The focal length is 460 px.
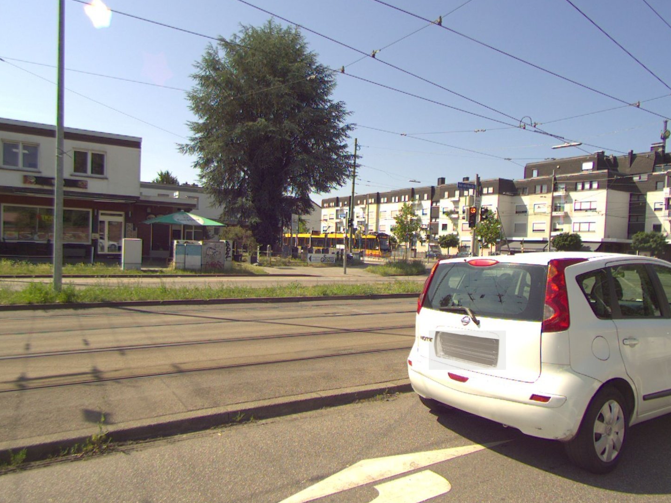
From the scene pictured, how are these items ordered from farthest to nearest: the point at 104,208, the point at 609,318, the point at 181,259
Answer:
the point at 104,208 > the point at 181,259 > the point at 609,318

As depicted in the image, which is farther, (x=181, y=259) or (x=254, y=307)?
(x=181, y=259)

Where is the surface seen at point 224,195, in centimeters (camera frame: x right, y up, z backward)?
(-909, 437, -3704)

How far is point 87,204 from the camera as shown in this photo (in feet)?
86.1

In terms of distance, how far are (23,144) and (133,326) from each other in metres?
24.9

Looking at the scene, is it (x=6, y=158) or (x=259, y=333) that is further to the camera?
(x=6, y=158)

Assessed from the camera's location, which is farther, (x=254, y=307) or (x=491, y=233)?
(x=491, y=233)

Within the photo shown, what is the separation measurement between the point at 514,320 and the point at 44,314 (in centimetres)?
821

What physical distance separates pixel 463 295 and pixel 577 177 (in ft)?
235

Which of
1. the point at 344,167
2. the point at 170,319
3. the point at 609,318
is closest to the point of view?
the point at 609,318

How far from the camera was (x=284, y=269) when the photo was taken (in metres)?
24.0

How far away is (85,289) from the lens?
9.91 metres

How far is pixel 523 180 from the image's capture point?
7404cm

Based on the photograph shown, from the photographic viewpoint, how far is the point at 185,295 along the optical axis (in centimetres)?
1066

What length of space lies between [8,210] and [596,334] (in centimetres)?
3357

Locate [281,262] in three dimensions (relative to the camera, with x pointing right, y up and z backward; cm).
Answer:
(-340, -63, -2839)

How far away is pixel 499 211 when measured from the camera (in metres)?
74.7

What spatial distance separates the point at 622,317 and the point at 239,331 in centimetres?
544

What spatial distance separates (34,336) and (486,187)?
247 feet

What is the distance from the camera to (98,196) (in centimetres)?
2464

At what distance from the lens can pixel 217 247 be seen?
22.7 meters

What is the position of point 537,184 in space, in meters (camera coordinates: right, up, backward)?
(30.02, 9.55, -71.43)

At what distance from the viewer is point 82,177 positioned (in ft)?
79.4
